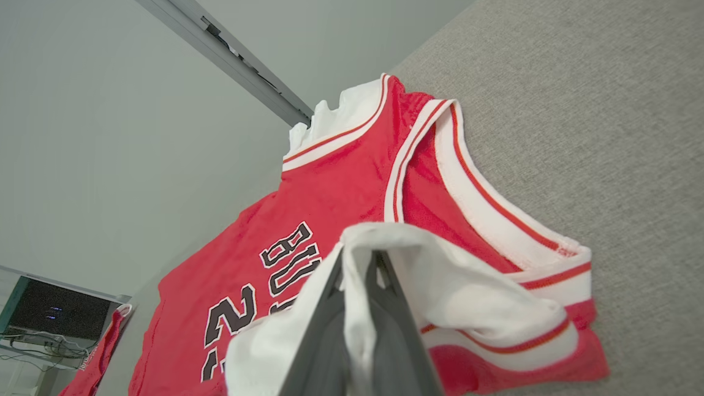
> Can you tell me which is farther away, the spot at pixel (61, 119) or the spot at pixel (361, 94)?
spot at pixel (61, 119)
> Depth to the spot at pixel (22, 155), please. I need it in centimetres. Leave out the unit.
64.1
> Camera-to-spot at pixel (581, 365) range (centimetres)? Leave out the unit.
10.6
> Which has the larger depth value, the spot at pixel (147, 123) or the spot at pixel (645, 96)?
spot at pixel (147, 123)
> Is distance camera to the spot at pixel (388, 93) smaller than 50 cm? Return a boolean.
True
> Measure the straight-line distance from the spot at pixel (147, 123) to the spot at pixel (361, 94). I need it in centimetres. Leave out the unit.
57.6
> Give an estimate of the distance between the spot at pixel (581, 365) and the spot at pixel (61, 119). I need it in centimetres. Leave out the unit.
86.9
